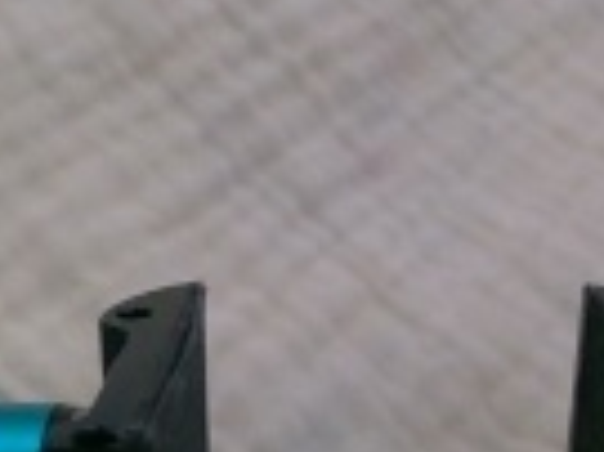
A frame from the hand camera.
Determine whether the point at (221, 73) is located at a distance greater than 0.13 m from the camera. yes
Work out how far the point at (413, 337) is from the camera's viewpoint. about 0.152 m
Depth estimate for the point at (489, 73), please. about 0.195 m
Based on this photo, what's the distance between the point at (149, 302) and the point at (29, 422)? about 0.022 m
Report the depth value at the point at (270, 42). about 0.192 m
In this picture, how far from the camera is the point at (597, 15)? about 0.211 m
